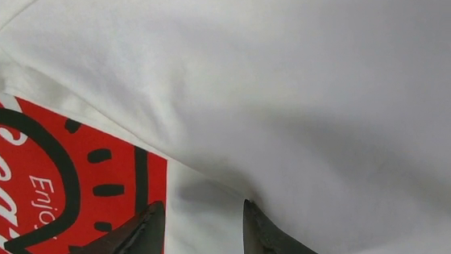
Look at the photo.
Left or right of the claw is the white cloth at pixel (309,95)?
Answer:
Right.
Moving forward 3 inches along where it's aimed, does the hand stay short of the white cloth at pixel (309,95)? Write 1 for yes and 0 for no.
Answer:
0
